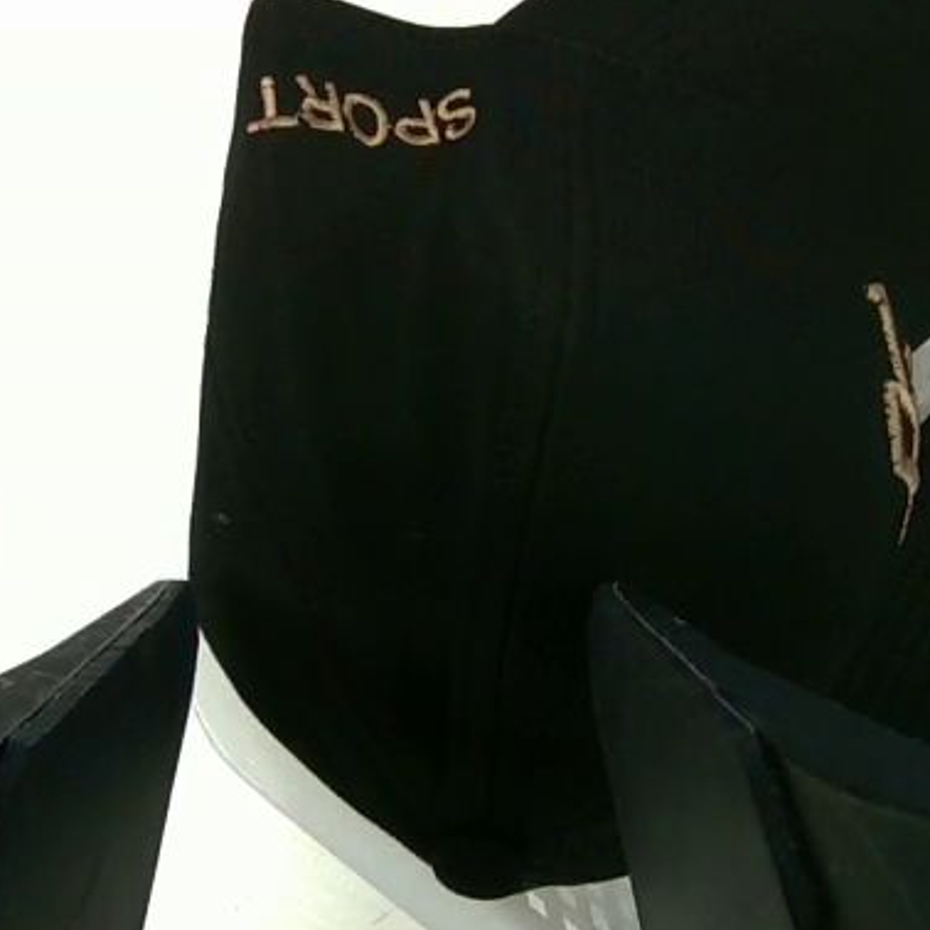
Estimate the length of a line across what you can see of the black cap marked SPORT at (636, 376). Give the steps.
Real size ≈ 12.5 cm
Opposite edges: (207, 342), (913, 398)
Apparent size = √((913 − 207)² + (398 − 342)²) = 708 px
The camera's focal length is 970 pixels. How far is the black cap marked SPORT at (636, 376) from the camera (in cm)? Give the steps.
Distance = focal length × real size ÷ apparent size = 970 × 12.5 ÷ 708 = 17.1 cm
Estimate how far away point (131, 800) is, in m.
0.115
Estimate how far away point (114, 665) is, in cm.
10.9
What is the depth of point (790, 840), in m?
0.070
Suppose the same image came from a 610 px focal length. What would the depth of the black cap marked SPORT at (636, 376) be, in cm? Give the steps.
Distance = focal length × real size ÷ apparent size = 610 × 12.5 ÷ 708 = 10.8 cm
